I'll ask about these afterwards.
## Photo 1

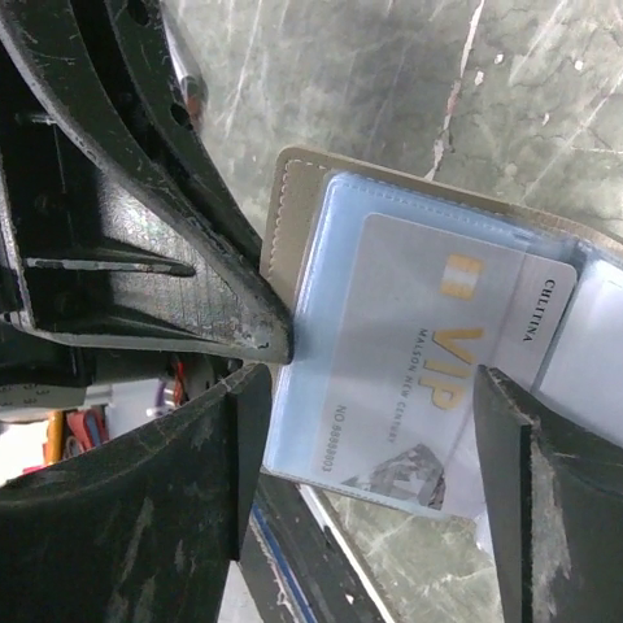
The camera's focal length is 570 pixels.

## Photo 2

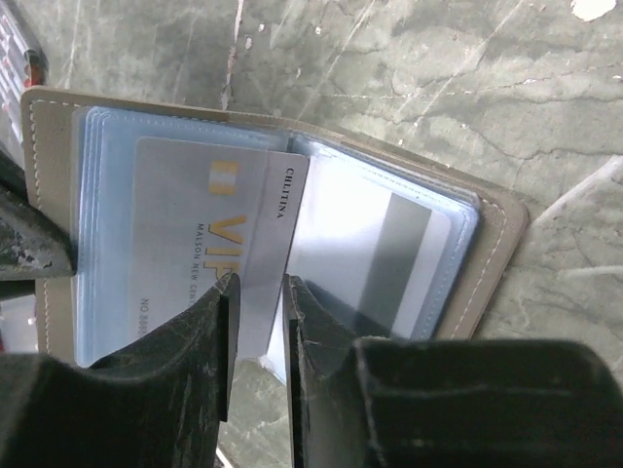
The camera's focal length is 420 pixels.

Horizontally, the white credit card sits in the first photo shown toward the right.
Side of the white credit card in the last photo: left.
